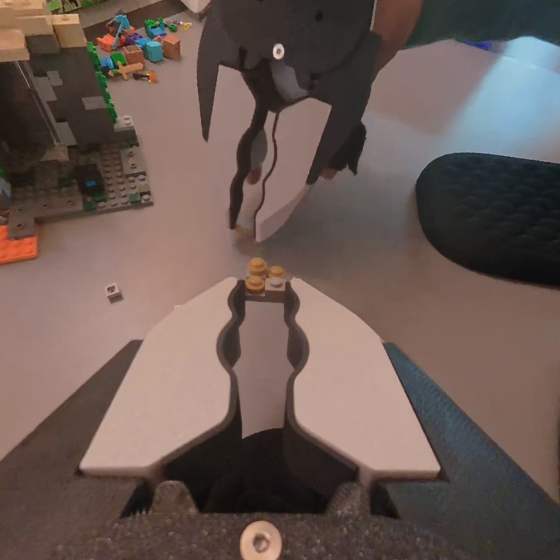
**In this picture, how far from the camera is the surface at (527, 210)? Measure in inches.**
10.5

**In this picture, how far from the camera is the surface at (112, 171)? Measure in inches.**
10.9

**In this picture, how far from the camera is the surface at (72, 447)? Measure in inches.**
2.4

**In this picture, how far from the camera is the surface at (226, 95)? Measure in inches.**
7.8

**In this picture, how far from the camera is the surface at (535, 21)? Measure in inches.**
8.9

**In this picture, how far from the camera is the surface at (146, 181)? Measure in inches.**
10.8

